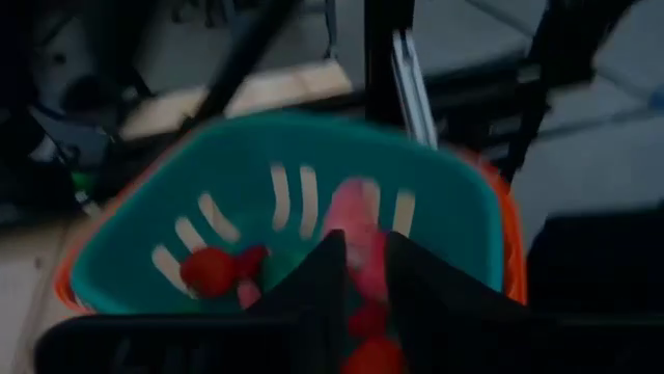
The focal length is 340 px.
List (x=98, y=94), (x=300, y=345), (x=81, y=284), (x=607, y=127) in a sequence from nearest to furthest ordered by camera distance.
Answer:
(x=300, y=345) < (x=81, y=284) < (x=98, y=94) < (x=607, y=127)

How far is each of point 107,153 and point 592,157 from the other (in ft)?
5.970

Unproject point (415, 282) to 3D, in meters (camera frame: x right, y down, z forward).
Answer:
(0.018, 0.021, 0.076)

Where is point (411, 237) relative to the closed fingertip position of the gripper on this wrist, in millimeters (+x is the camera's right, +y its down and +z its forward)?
(40, 11, 109)

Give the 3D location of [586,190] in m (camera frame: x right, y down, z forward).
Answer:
(1.038, 0.001, 1.369)

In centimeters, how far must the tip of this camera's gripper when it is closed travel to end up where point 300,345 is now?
7.5

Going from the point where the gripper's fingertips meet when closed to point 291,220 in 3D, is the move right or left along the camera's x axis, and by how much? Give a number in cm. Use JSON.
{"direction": "left", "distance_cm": 4.5}

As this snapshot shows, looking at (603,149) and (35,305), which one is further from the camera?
(603,149)

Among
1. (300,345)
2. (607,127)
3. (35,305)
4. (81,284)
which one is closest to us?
(300,345)

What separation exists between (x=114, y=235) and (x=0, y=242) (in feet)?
0.690

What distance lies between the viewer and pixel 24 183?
30.1 centimetres

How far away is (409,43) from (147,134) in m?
0.304

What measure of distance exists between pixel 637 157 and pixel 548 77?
1511 millimetres

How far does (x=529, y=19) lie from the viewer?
2.400 meters

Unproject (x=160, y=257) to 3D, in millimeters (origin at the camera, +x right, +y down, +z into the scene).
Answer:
(-125, 48, 240)

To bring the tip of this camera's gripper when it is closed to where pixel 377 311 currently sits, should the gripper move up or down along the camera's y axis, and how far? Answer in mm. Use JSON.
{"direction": "down", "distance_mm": 55}

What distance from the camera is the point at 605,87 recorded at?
1874 millimetres

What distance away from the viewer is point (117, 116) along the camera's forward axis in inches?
16.25

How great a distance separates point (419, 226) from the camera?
0.699 feet

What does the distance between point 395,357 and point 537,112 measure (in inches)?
14.69

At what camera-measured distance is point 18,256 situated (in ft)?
0.989

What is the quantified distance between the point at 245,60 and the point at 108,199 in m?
0.203

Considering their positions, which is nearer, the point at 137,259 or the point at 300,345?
the point at 300,345

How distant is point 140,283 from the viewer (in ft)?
0.721

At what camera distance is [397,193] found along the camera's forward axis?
0.734 feet

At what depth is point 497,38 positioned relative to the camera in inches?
87.92

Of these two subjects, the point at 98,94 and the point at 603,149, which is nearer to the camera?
the point at 98,94
